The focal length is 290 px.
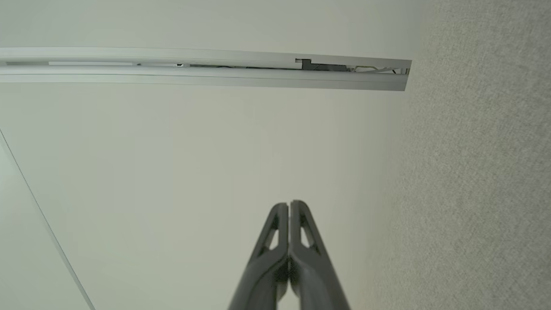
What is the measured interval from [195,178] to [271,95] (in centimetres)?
26.2

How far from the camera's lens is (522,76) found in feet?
0.564

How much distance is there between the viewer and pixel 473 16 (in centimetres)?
22.9

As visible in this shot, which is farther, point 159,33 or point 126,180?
point 126,180

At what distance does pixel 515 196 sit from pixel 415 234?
5.54 inches

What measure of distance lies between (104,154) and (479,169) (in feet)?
2.310

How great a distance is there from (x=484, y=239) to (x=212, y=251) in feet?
2.337

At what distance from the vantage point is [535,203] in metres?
0.153

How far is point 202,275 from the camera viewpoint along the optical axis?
2.752 feet

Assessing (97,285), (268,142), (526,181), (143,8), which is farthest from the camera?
(97,285)

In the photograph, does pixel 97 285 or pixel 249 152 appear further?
pixel 97 285

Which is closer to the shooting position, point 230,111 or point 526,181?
point 526,181

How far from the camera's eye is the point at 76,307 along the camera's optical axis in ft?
3.049

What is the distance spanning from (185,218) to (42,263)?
485mm

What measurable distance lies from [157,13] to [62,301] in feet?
3.102

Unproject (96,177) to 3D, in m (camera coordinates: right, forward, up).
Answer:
(-0.418, 0.699, -0.054)

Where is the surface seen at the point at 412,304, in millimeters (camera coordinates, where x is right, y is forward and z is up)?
(142, 287, -155)

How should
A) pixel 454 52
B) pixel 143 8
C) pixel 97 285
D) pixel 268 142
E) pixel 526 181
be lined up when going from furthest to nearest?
1. pixel 97 285
2. pixel 268 142
3. pixel 143 8
4. pixel 454 52
5. pixel 526 181

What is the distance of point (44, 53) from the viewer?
1.895ft

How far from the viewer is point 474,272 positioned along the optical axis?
19.6cm

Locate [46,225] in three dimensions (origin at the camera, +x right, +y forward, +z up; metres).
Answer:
(-0.603, 0.774, -0.186)

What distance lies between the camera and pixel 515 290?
0.521 ft

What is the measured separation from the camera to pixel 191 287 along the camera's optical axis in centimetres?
86.4
